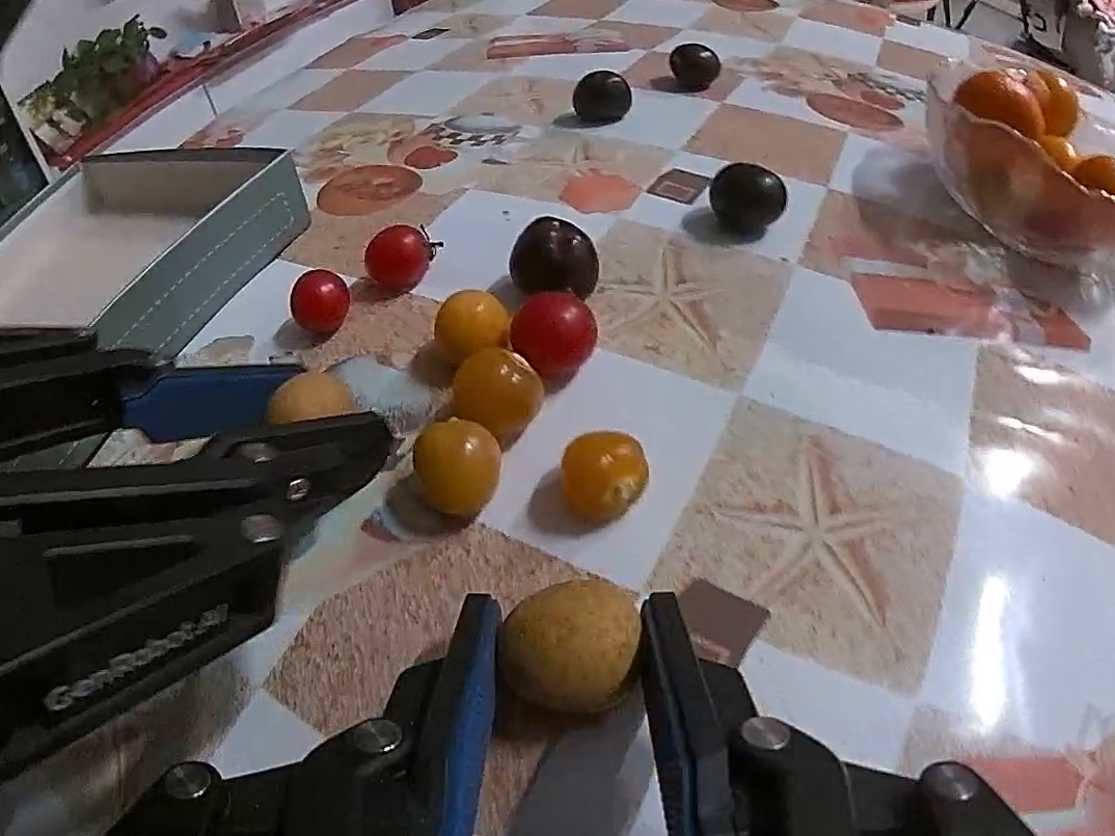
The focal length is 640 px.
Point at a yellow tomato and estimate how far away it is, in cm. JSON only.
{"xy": [469, 319], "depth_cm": 16.8}
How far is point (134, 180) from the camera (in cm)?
26.7
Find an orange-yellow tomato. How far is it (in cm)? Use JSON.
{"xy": [602, 469], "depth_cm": 14.0}
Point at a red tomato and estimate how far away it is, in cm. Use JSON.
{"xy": [556, 333], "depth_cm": 16.2}
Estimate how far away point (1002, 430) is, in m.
0.15
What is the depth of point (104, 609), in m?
0.06
